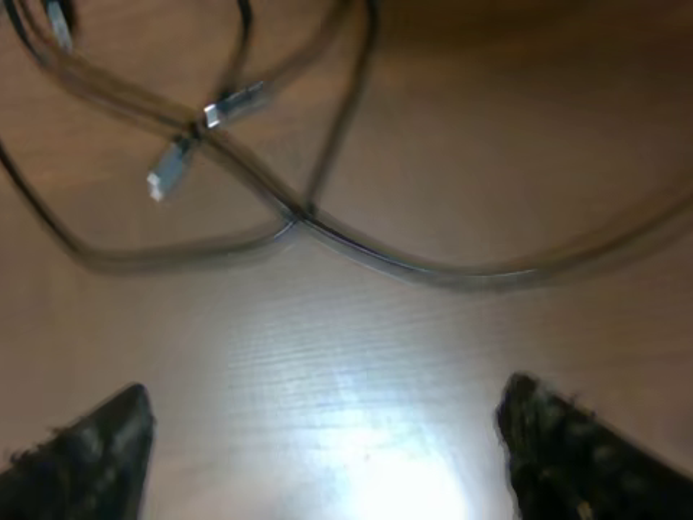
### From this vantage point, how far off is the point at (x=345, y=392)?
About 10.3 in

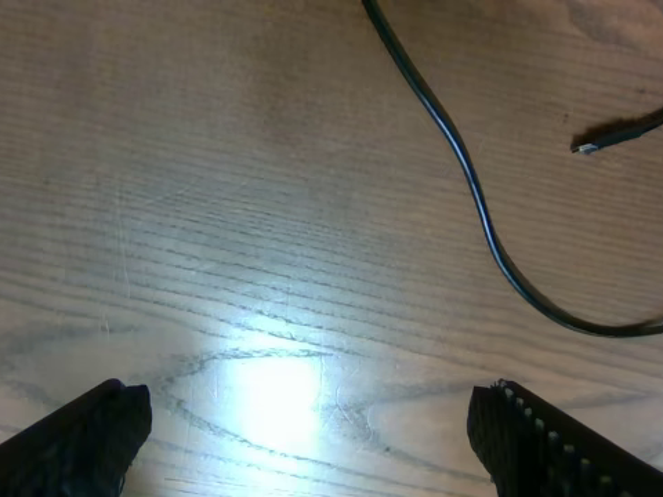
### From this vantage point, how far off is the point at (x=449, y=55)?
About 8.2 in

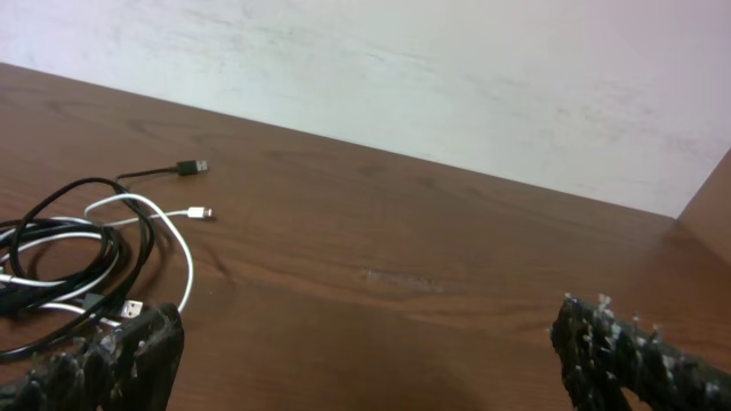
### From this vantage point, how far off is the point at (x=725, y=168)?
About 23.2 in

